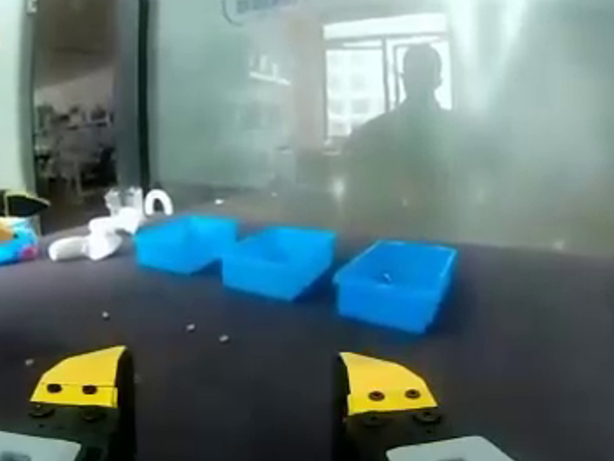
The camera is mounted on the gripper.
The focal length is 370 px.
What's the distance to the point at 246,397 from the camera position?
About 28.8cm.

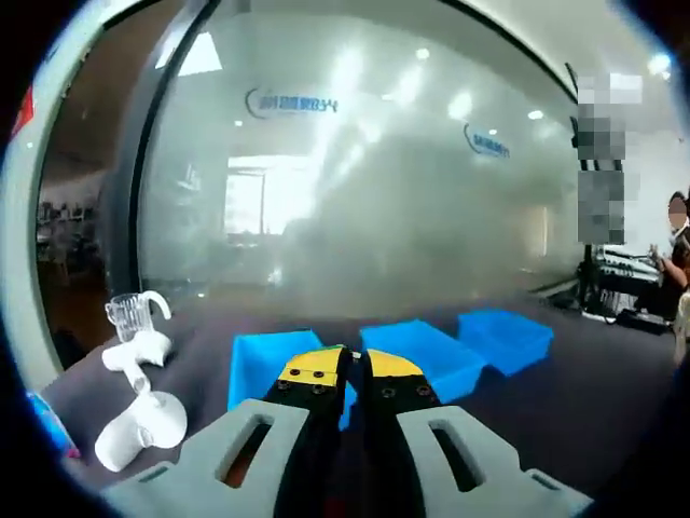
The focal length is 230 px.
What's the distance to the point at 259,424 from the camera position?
About 5.3cm.

